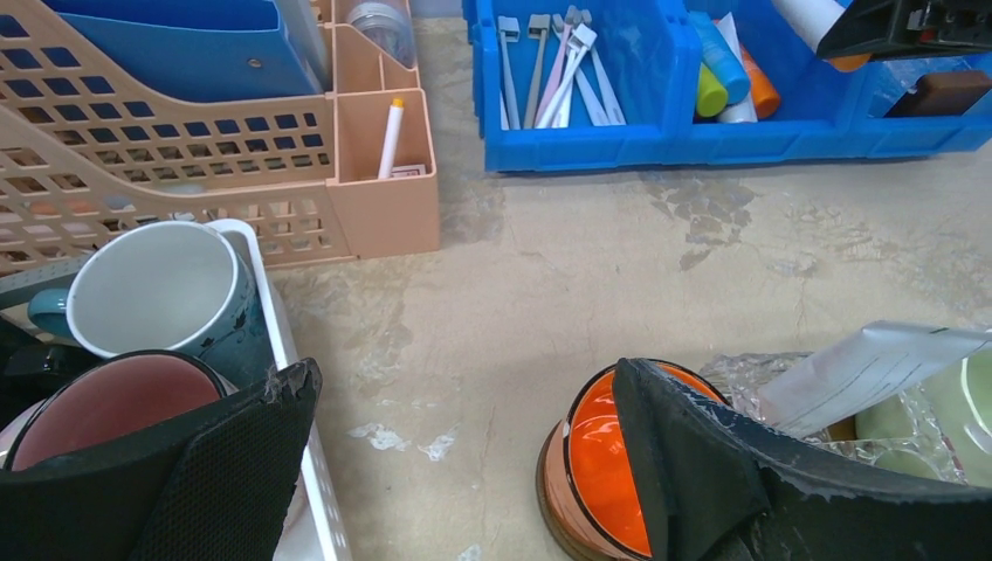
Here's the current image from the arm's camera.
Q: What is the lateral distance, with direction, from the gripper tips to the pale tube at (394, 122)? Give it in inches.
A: left by 2.8 inches
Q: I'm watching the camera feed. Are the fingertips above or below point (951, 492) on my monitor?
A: above
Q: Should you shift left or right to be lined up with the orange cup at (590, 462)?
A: right
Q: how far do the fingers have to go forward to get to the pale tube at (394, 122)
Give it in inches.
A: about 9.8 inches
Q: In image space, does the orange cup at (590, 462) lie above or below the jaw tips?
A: below
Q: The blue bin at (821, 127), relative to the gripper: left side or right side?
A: right
